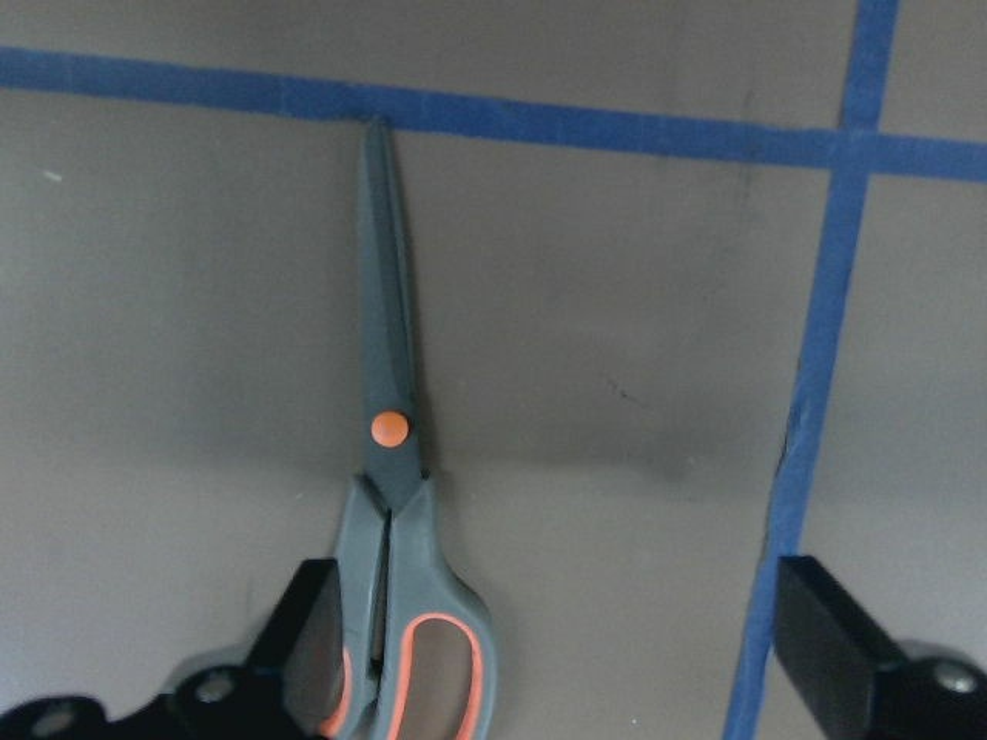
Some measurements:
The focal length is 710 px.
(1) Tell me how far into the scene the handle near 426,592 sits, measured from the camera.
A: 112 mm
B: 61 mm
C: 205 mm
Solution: C
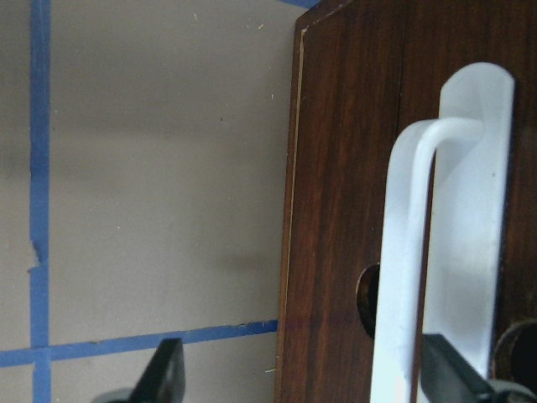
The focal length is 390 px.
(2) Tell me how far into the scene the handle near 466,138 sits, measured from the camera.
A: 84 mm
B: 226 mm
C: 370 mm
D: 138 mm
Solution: D
